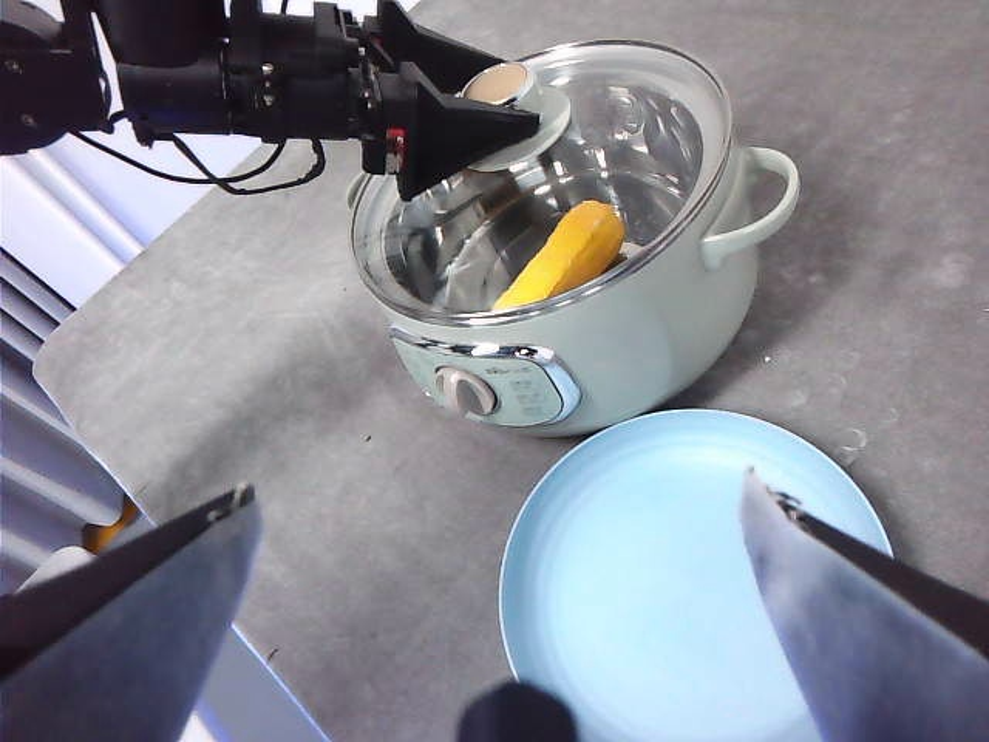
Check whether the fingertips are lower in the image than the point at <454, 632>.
No
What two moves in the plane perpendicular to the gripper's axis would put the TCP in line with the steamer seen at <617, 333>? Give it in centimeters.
Right 5.8 cm / down 4.3 cm
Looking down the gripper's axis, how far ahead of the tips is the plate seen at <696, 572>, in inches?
8.1 in
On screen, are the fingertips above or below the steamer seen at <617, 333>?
Below
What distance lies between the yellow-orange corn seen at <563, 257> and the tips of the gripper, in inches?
13.2 in
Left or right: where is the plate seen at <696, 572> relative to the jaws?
Right
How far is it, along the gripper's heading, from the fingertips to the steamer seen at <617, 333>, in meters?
0.245 m
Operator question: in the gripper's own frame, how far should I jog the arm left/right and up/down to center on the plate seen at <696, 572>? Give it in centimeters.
Right 10.1 cm / down 16.5 cm
